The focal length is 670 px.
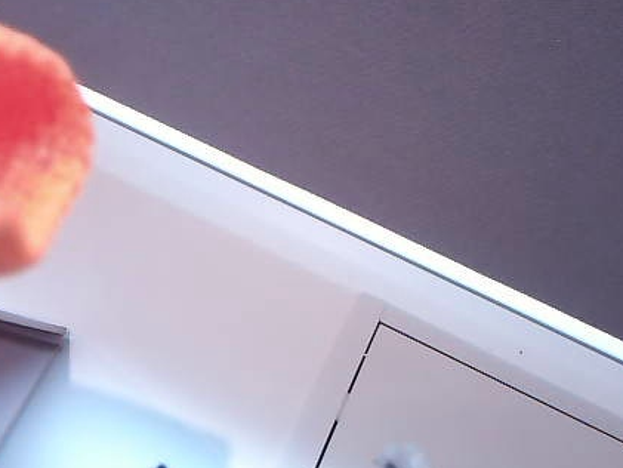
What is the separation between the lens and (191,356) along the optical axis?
0.884 feet

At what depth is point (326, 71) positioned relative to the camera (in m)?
0.271

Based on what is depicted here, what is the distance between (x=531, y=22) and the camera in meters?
0.227

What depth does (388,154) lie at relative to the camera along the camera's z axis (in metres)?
0.284

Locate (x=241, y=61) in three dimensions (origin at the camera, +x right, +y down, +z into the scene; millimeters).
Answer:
(-29, -73, 283)

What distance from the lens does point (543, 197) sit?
0.878ft

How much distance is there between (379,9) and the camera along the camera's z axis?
245mm

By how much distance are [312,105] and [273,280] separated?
8.0 cm

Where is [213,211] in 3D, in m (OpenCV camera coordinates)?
(-0.047, -0.011, 0.324)

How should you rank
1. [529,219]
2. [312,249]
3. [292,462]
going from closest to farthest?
1. [292,462]
2. [529,219]
3. [312,249]

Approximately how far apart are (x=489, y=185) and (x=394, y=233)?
0.178 feet

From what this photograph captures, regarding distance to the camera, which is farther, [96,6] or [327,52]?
[96,6]

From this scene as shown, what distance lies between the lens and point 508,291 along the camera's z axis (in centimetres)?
31.7

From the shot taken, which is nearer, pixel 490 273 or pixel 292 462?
pixel 292 462

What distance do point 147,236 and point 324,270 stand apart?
0.269 feet

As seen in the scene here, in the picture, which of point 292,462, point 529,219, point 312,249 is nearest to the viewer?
point 292,462

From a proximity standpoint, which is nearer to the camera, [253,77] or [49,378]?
[49,378]

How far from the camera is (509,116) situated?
9.90 inches

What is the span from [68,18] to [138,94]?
0.043 meters

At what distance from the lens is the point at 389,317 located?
0.306 meters

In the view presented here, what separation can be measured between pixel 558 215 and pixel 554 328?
0.074 metres

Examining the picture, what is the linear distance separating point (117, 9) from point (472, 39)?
0.501 ft

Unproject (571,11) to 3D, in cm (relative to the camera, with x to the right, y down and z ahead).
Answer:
(8.7, -7.4, 22.0)
